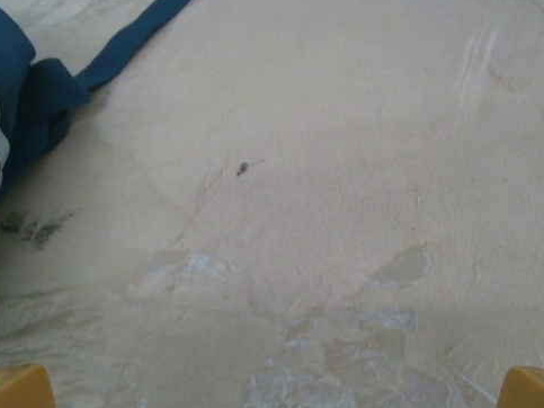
range to the surface at (63, 299) ... 17.2 cm.
the surface at (493, 221) / the surface at (53, 173) distance ... 20.6 cm.
the surface at (53, 173) compared to the surface at (493, 221), nearer ... The surface at (493, 221).
